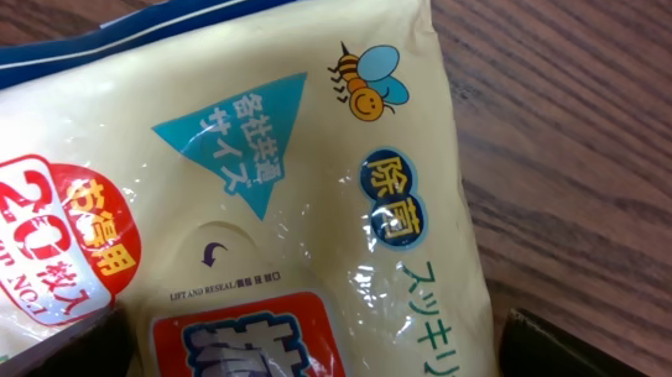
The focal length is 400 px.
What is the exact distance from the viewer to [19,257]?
3.35 inches

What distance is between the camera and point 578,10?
0.112m

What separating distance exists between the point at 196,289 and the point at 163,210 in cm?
1.9

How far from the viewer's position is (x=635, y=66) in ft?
0.372

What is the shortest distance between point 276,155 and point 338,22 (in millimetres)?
33

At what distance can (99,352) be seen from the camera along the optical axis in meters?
0.080

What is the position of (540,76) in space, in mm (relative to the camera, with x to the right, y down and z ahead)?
(56, -31, 113)

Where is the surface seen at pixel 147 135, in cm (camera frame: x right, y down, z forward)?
(-4.2, -1.2, 8.6)

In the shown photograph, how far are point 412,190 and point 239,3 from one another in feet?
0.220

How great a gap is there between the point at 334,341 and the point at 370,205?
3.1 cm

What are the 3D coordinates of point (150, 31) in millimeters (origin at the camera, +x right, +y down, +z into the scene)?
(-49, -42, 103)

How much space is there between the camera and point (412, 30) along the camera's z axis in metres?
0.091

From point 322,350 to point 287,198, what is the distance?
0.112ft

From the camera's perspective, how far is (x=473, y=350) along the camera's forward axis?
0.090 meters

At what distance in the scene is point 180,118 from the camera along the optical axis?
0.086 meters

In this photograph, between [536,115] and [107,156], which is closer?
[107,156]

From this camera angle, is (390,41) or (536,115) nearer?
(390,41)

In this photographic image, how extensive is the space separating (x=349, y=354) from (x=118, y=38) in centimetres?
9.9

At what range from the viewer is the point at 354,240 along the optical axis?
89mm

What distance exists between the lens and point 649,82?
0.374 ft

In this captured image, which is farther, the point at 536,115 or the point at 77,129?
the point at 536,115
